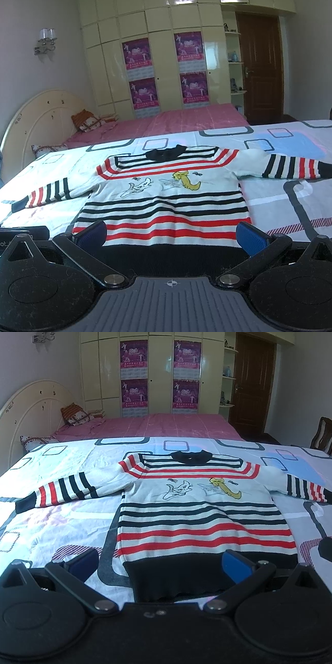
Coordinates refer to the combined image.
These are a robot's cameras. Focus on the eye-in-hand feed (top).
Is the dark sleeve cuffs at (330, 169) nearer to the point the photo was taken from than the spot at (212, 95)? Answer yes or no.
yes
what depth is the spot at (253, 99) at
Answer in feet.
10.2 feet
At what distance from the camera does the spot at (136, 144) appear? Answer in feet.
2.9 feet
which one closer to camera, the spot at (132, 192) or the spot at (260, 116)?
the spot at (132, 192)
